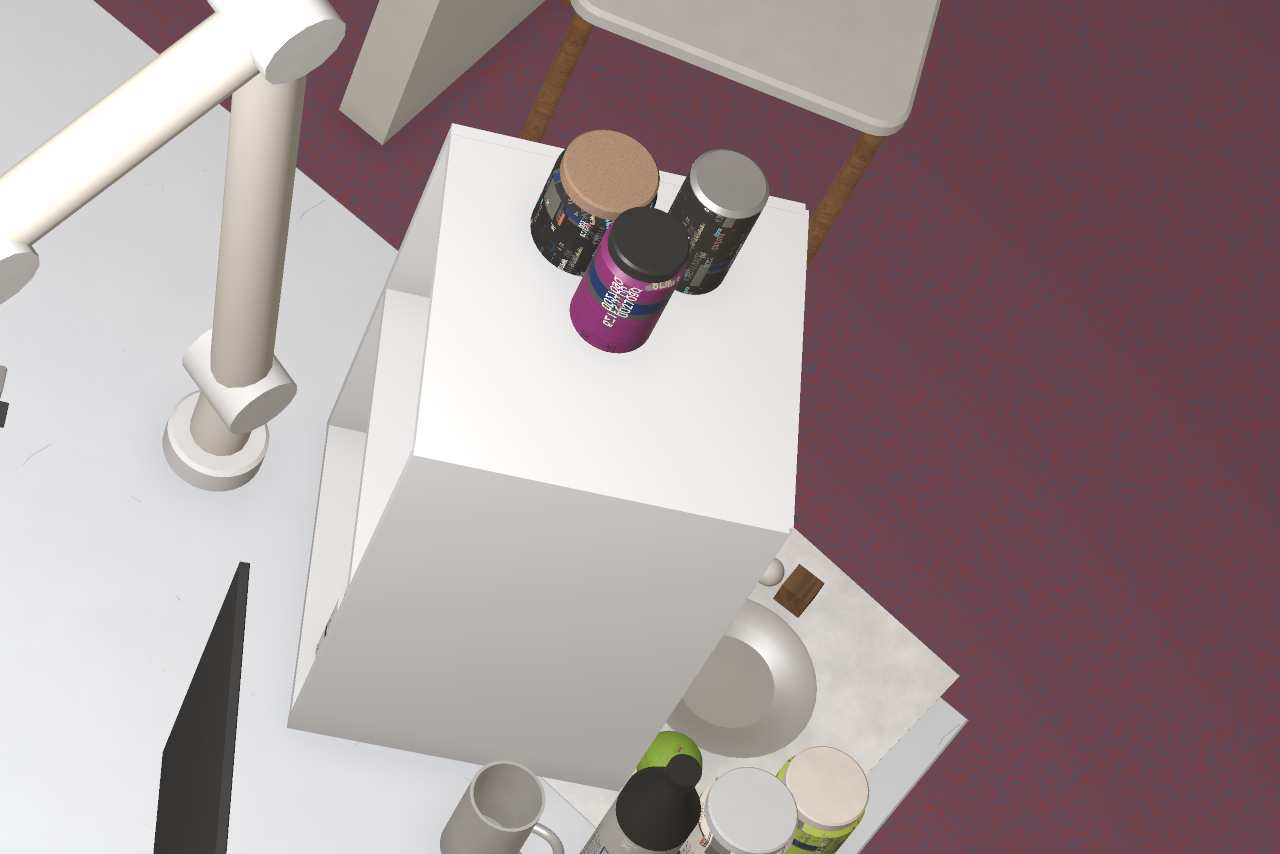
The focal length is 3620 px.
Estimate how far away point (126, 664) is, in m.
3.19
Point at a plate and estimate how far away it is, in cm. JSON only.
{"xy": [750, 689], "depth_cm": 334.9}
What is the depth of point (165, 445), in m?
3.29
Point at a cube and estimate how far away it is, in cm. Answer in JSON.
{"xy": [798, 590], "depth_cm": 338.8}
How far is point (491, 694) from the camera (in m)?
3.12
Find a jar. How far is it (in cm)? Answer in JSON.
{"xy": [824, 798], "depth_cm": 320.2}
